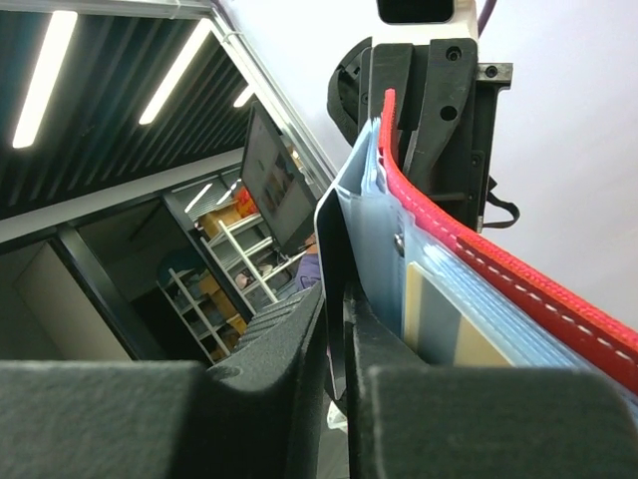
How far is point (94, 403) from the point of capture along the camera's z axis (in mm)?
33

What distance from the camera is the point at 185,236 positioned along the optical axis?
4.505 m

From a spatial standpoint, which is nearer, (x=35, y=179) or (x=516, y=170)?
(x=516, y=170)

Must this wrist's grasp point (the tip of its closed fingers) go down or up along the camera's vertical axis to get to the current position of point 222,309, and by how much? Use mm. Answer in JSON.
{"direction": "down", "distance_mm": 721}

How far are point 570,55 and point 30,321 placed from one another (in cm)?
495.1

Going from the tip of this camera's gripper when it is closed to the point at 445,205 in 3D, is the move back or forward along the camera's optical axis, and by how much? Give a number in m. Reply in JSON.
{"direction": "forward", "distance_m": 0.057}

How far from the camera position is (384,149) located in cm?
12.9

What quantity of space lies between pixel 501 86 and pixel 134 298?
4.670 m

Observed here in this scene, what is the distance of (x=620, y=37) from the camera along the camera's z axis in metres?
0.469

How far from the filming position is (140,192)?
4.439 metres

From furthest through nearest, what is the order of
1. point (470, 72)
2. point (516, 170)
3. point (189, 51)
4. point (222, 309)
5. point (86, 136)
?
1. point (222, 309)
2. point (86, 136)
3. point (189, 51)
4. point (516, 170)
5. point (470, 72)

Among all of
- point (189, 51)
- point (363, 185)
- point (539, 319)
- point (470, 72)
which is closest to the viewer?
point (539, 319)

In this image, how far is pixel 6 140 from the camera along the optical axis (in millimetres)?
2978

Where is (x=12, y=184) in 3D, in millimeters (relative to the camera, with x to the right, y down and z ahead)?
(-2302, -418, 3414)

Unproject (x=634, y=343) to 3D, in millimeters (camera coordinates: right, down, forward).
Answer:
(49, 16, 63)

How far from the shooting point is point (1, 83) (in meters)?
2.576

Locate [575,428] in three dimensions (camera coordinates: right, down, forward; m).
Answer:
(0.019, 0.014, 0.029)

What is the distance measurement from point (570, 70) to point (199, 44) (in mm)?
3083

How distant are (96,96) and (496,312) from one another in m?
3.552

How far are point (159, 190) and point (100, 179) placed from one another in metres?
0.595

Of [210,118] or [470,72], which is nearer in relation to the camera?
[470,72]

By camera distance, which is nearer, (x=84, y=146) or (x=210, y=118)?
(x=84, y=146)

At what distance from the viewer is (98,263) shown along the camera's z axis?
4.100 m

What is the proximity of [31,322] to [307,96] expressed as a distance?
4.569m

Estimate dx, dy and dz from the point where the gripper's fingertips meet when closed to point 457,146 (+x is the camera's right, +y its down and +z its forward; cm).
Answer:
(5.9, -6.3, 5.1)

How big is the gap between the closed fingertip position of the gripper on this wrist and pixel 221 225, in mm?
4317

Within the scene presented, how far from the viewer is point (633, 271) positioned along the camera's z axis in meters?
0.552
